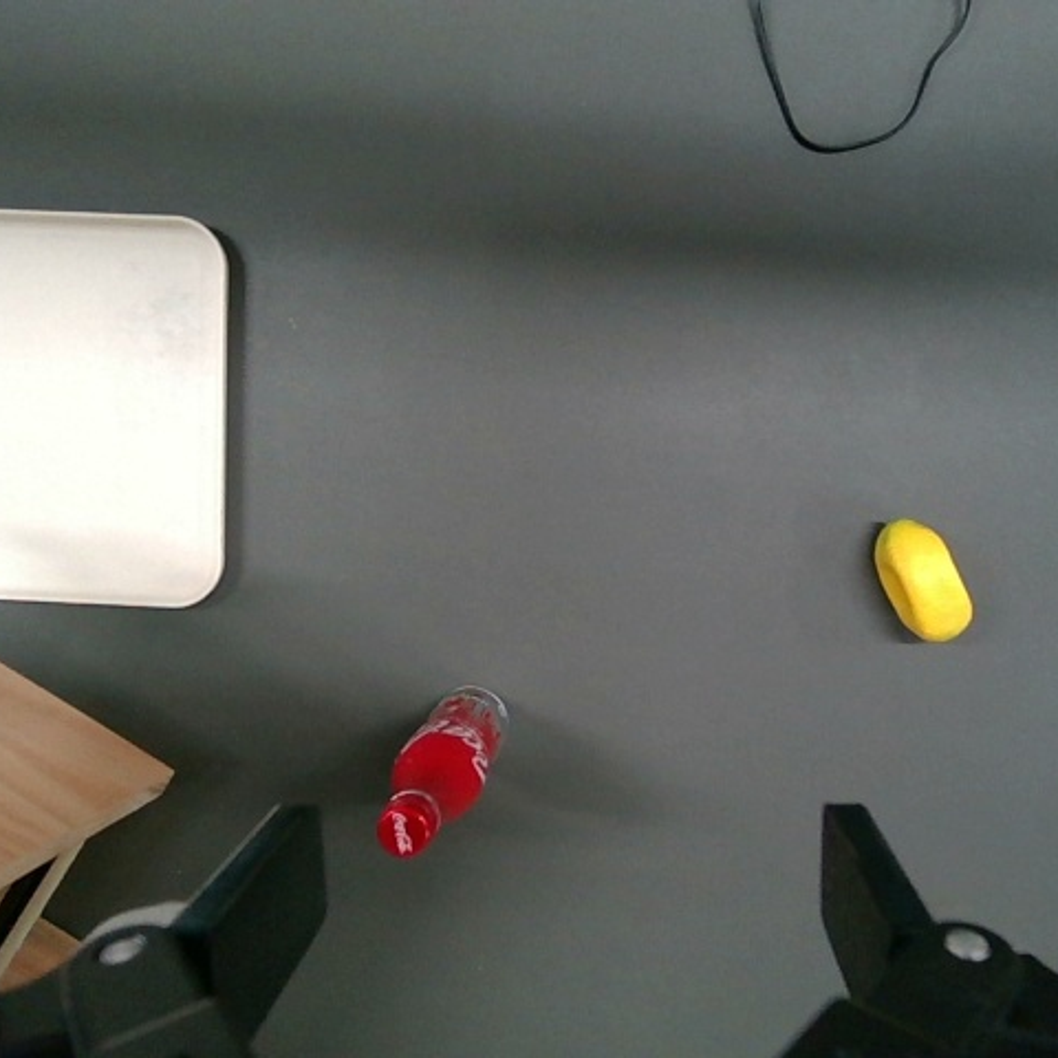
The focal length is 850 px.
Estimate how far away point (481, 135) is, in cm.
57.9
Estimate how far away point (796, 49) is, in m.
0.575
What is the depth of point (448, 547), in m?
0.600
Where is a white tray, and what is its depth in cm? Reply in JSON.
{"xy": [65, 358], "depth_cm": 59.1}
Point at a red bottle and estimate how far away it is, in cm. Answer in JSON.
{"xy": [441, 765], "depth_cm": 47.5}
